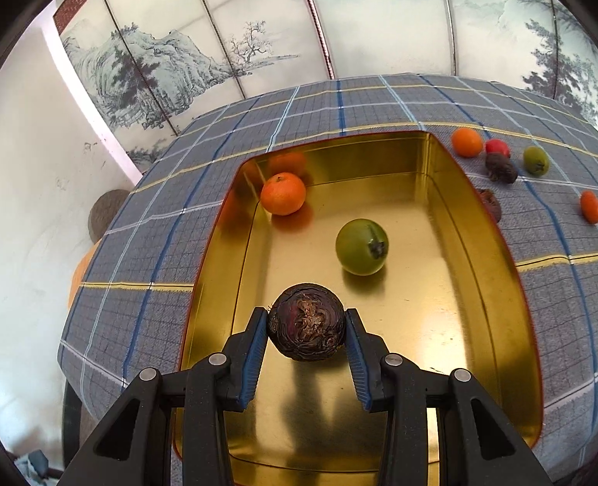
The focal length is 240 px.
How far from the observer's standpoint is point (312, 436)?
0.339 feet

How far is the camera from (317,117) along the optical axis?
34.5 cm

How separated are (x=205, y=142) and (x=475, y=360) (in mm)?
517

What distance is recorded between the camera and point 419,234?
0.166 metres

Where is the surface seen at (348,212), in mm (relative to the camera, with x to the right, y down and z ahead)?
(42, -26, 198)

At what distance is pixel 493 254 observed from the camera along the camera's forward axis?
0.103 meters

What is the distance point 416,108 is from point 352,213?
26.2 cm

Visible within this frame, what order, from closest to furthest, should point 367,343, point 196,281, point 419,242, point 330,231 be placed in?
1. point 367,343
2. point 196,281
3. point 419,242
4. point 330,231

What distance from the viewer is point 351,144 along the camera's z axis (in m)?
0.190

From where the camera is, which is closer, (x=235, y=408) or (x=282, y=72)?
(x=235, y=408)

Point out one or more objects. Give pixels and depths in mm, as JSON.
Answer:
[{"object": "grey-blue checked tablecloth", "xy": [147, 261], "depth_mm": 244}, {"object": "tangerine", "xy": [282, 194], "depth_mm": 195}, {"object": "green fruit", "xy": [361, 245], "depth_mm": 138}, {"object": "gold tin", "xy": [492, 261], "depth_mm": 104}]

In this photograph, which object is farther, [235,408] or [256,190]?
[256,190]

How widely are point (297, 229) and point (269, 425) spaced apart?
15.3cm

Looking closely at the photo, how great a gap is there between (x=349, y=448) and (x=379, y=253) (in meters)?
0.118

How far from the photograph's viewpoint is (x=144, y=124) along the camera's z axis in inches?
43.39

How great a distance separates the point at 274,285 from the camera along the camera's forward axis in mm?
175

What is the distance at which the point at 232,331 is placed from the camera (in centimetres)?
15.7

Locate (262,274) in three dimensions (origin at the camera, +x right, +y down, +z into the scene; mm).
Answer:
(-29, 24, 184)
